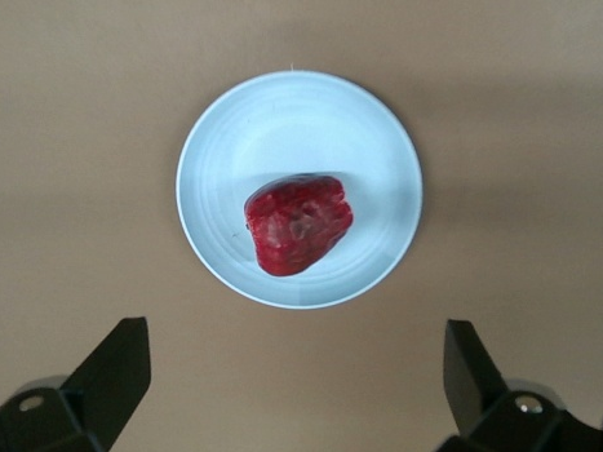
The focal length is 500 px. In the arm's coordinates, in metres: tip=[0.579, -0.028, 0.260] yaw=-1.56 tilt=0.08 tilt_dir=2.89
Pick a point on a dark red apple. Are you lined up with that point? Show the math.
Dark red apple: pixel (300, 213)
Where the gripper would land: (320, 196)
Error right in the picture ≈ -0.015 m
Error up in the picture ≈ -0.010 m
Picture right, in the arm's axes = (cos(yaw), sin(yaw)) = (cos(-1.56), sin(-1.56)) = (0.011, -1.000)
Picture up, in the arm's axes = (-sin(yaw), cos(yaw)) = (1.000, 0.011)
Move = error right × picture right + error up × picture up = -0.015 × (0.011, -1.000) + (-0.010) × (1.000, 0.011) = (-0.010, 0.015) m
Target = tip + move = (0.579, -0.028) + (-0.010, 0.015) = (0.569, -0.013) m
Distance to move = √((-0.010)² + 0.015²) = 0.018 m
Lined up (within 0.02 m)? 0.018 < 0.02, so yes
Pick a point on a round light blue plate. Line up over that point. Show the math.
Round light blue plate: pixel (286, 123)
Where the gripper would land: (320, 196)
Error right in the picture ≈ -0.030 m
Error up in the picture ≈ 0.051 m
Picture right, in the arm's axes = (cos(yaw), sin(yaw)) = (cos(-1.56), sin(-1.56)) = (0.011, -1.000)
Picture up, in the arm's axes = (-sin(yaw), cos(yaw)) = (1.000, 0.011)
Move = error right × picture right + error up × picture up = -0.030 × (0.011, -1.000) + 0.051 × (1.000, 0.011) = (0.051, 0.031) m
Target = tip + move = (0.579, -0.028) + (0.051, 0.031) = (0.630, 0.003) m
Distance to move = √(0.051² + 0.031²) = 0.060 m
Lined up before the move (within 0.02 m)? 0.060 ≥ 0.02, so no
